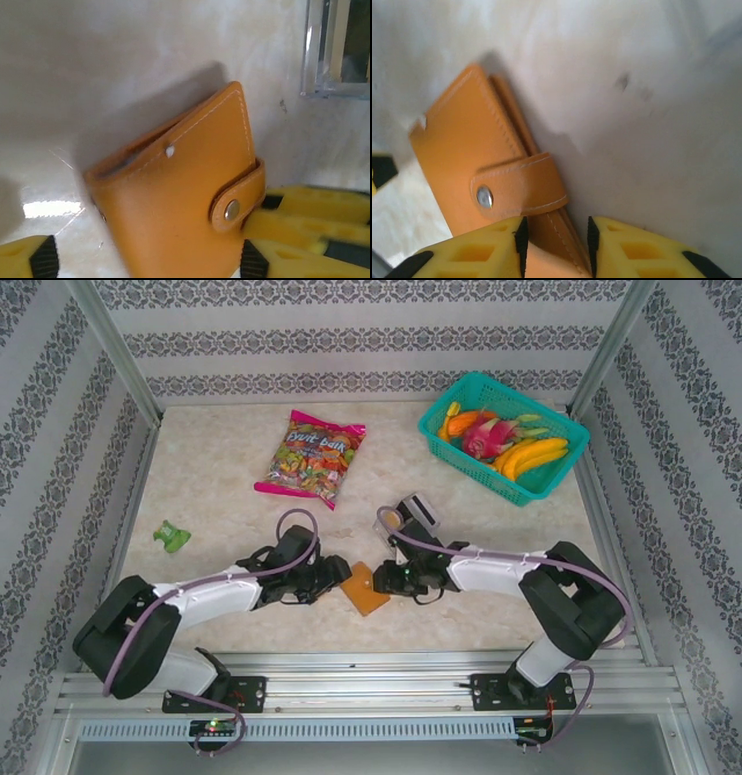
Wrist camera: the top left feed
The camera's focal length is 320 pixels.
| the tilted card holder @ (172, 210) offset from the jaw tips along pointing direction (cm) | 2.8 |
